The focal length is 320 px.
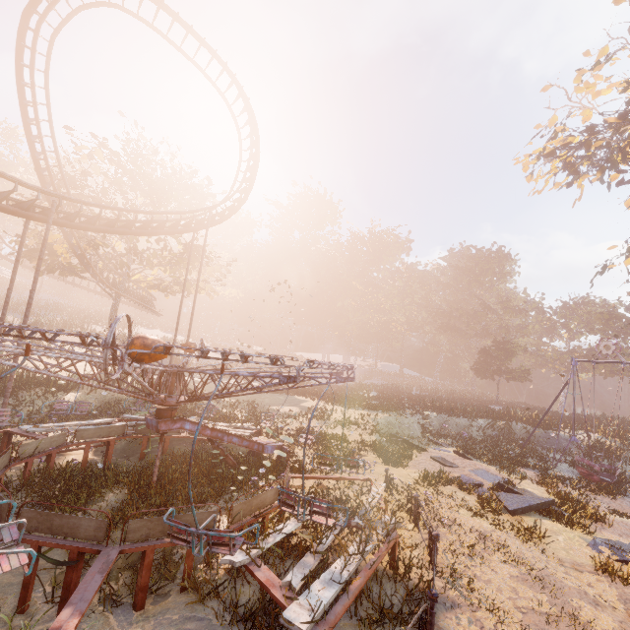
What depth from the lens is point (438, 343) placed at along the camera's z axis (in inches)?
3076

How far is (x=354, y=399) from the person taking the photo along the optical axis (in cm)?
2653

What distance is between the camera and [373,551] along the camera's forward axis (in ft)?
23.3

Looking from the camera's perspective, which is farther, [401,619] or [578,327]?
[578,327]

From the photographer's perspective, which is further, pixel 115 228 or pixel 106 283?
pixel 106 283

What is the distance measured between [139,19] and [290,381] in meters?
25.4

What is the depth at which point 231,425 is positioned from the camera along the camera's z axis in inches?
543

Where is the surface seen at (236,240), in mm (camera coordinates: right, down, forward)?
(-15325, -14554, 61688)

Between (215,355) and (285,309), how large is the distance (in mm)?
25761

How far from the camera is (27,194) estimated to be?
177 feet

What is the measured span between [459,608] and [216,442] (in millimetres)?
7311

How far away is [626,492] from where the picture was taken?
14609 millimetres

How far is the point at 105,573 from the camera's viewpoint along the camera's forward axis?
15.0 ft

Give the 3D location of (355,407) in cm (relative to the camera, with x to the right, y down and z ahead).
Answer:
(322, 726, 2486)

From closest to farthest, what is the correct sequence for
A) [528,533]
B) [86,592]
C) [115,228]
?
[86,592] < [528,533] < [115,228]

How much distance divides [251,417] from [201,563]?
11457mm

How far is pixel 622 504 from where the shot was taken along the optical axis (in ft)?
45.1

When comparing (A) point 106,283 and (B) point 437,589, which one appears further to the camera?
(A) point 106,283

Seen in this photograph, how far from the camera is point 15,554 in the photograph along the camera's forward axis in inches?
153

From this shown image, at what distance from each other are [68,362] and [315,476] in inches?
1009

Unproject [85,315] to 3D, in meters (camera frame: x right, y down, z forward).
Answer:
(-31.01, 0.07, 42.50)

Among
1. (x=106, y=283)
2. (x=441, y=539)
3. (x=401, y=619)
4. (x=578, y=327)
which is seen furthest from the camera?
(x=578, y=327)

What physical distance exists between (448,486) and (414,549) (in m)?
5.41
